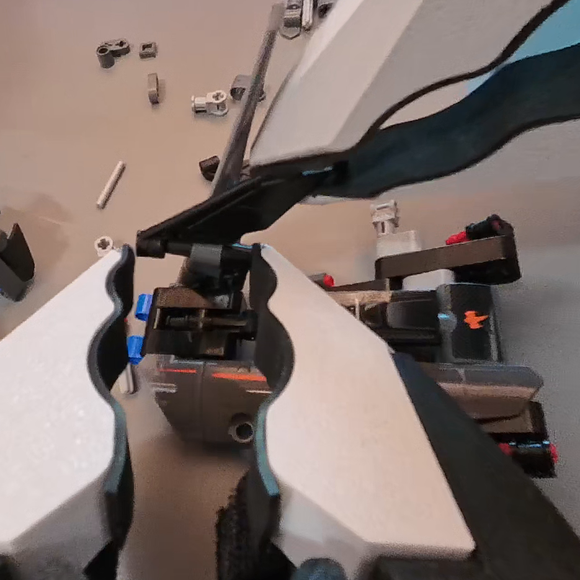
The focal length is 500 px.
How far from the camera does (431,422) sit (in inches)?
3.32

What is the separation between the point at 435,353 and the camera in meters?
0.145

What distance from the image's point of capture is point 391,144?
0.362 feet

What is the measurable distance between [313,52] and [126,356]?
70 mm

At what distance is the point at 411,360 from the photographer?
9.7 cm

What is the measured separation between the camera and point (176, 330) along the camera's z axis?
148 millimetres

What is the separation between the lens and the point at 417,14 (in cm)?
7.7

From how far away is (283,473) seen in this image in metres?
0.071

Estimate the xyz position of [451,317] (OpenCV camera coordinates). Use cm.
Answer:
(4.1, 0.8, 14.6)

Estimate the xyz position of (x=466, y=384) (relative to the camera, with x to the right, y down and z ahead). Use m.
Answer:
(0.042, 0.024, 0.137)

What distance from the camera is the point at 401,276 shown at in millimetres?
166

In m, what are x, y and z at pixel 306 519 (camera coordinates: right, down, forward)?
(0.001, 0.031, 0.068)

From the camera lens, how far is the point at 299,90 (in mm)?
95
